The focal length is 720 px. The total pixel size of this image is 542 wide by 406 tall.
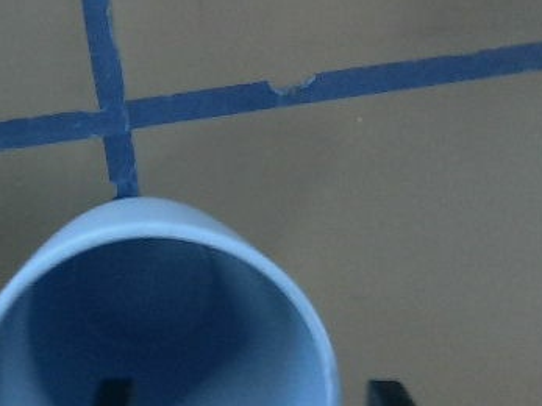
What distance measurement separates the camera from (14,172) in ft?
0.799

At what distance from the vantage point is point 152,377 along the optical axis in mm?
233

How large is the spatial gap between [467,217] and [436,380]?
6.3 centimetres

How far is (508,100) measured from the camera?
0.273m

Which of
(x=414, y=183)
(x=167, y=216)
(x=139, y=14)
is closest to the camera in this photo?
(x=167, y=216)

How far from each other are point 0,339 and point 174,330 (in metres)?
0.078

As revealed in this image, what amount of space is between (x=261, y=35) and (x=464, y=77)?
0.248 ft

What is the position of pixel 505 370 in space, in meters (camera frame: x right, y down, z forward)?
(0.088, 0.063, 0.291)

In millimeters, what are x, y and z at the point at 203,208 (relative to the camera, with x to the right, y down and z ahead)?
(-24, 2, 257)

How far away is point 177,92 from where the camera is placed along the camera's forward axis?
0.248m

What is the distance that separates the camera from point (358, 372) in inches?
11.04

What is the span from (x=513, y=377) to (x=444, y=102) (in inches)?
4.30

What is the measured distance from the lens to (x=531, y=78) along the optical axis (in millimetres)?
273

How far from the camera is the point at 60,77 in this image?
24.0cm

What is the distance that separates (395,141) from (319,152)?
0.028 metres

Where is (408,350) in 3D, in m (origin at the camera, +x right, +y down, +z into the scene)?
(0.051, 0.055, 0.281)

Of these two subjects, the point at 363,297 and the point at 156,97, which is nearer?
the point at 156,97

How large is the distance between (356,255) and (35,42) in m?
0.137

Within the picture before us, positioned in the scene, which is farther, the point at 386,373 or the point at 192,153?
the point at 386,373

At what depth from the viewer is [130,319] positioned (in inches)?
9.78

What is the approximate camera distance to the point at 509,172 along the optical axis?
277 millimetres

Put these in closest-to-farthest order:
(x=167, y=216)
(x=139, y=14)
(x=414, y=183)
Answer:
(x=167, y=216) < (x=139, y=14) < (x=414, y=183)

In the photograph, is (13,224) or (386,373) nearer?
(13,224)
